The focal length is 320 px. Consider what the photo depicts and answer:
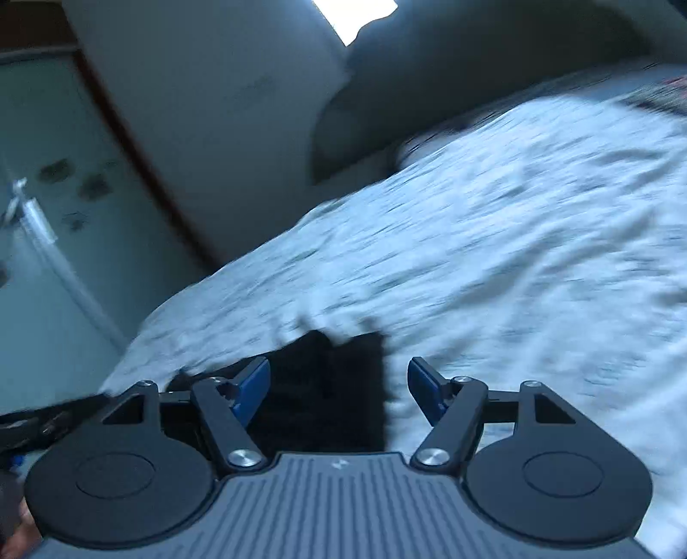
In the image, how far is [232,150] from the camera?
1425 millimetres

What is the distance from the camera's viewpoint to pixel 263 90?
1260mm

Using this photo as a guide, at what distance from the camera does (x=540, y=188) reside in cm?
31.4

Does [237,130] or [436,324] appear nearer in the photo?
[436,324]

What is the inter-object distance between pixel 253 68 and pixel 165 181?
2.568 ft

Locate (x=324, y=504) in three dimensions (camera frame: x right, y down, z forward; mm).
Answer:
(-3, 36, 45)

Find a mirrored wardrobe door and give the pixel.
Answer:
(47, 224)

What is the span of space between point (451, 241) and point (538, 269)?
124mm

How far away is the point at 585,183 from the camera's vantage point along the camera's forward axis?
0.875ft

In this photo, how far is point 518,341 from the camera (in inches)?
7.41

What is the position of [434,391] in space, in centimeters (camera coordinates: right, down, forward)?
(3.1, 3.4, 10.0)

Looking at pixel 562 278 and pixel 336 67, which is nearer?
pixel 562 278

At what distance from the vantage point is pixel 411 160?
937mm

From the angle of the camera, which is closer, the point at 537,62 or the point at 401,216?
the point at 401,216

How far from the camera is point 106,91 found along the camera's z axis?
1246 millimetres

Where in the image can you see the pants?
(330, 387)

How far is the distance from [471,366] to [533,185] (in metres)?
0.264

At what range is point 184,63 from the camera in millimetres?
1191

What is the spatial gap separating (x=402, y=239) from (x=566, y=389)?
295 mm
